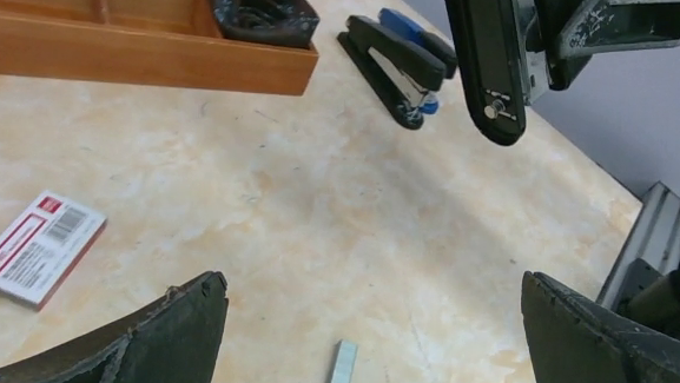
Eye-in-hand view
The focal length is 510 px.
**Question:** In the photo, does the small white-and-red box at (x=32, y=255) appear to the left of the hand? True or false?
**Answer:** true

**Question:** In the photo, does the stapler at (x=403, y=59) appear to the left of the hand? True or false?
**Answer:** false

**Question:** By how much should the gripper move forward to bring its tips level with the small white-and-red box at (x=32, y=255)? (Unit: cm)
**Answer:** Approx. 8.5 cm.

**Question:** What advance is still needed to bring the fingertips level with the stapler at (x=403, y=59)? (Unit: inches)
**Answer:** About 15.0 in.

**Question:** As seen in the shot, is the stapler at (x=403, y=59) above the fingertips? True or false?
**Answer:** True.

